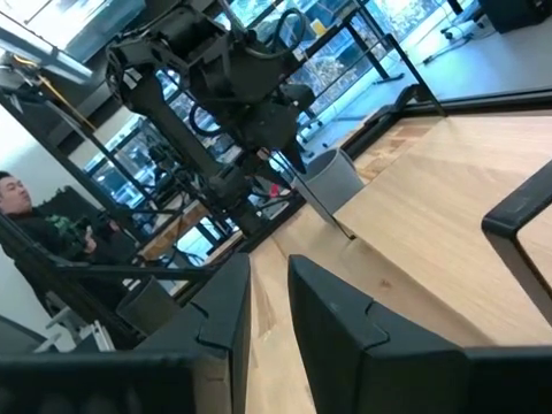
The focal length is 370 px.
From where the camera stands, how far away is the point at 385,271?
1.395ft

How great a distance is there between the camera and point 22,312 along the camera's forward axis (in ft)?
10.75

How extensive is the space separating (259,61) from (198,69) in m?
0.08

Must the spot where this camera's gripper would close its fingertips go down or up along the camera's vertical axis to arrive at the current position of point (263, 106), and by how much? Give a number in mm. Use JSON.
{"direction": "up", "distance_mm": 145}

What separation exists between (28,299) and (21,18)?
2.47 metres

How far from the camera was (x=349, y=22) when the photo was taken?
13.020 ft

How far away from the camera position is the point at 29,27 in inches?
113.20

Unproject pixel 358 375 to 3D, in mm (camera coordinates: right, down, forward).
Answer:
(14, 29, 66)

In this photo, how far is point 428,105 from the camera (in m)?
0.69

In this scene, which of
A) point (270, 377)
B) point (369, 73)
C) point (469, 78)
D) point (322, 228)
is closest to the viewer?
point (270, 377)

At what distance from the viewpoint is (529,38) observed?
2.90m

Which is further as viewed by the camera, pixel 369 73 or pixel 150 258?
pixel 369 73

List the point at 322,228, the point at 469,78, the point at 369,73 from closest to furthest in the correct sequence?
1. the point at 322,228
2. the point at 469,78
3. the point at 369,73

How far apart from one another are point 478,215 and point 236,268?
0.29m

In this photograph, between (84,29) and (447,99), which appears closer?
(447,99)

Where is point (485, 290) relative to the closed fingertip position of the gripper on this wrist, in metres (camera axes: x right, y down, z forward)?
(0.139, 0.038, 0.152)

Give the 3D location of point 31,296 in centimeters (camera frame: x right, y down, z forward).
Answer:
(-229.7, 84.0, 331.3)

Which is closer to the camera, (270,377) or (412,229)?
(412,229)

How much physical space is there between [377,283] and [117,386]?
0.41 metres

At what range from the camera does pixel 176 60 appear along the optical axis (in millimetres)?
436

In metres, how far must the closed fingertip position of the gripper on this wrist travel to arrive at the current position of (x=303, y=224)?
0.58

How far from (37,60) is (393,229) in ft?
11.38

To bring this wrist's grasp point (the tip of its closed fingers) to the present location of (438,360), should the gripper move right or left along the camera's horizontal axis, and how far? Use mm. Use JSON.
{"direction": "right", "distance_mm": 19}

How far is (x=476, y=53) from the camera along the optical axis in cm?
341.7

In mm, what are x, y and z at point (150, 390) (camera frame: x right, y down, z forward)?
(-12, 17, 34)

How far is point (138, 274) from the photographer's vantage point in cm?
72.9

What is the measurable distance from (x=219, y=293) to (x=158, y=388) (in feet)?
0.14
